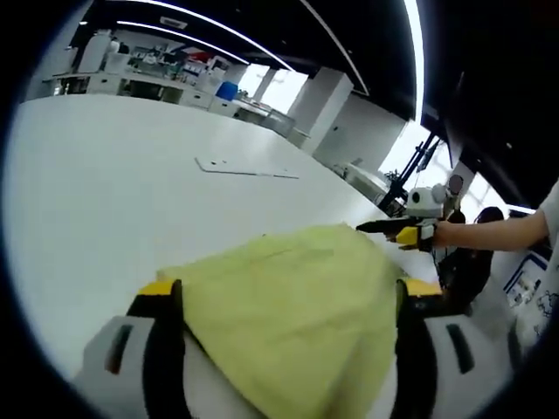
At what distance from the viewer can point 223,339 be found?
9.9 centimetres

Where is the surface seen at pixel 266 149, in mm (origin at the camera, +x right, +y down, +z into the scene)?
(-72, -191, 617)

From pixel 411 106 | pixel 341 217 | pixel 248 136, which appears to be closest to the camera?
pixel 341 217

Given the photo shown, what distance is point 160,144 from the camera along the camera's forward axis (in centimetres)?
28.2

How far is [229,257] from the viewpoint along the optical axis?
0.171 metres

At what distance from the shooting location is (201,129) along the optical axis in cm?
47.2

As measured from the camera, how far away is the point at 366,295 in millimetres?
220

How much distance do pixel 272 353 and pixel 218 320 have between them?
0.049 meters

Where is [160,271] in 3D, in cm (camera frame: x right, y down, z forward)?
(-10.4, 5.5, 11.6)

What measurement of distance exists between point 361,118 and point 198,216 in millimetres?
5559

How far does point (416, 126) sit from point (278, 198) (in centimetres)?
543.0

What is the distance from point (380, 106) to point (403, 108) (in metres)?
0.738

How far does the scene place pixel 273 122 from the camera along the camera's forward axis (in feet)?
8.596

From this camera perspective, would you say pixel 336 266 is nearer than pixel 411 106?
Yes

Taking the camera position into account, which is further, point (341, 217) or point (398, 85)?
point (398, 85)

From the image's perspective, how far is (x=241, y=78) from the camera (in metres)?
5.812

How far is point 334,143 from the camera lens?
16.637 feet
